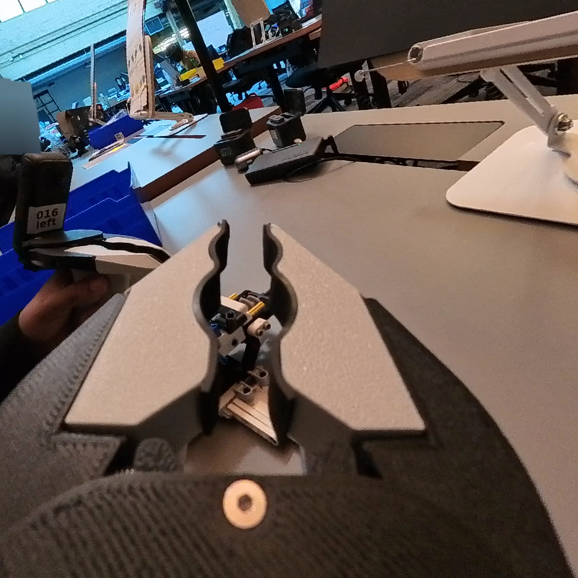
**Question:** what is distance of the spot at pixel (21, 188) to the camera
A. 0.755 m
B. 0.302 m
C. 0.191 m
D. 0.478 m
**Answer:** B. 0.302 m

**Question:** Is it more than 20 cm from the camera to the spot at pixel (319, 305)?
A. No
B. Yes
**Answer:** A. No

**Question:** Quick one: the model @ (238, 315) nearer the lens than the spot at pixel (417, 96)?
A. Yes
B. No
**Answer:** A. Yes

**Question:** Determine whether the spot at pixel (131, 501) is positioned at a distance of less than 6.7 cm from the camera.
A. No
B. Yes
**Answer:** B. Yes

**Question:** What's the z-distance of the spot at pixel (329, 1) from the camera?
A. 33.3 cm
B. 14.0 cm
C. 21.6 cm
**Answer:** A. 33.3 cm

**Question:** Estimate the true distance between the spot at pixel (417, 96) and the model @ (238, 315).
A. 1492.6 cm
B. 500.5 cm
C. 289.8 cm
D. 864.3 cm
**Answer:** C. 289.8 cm

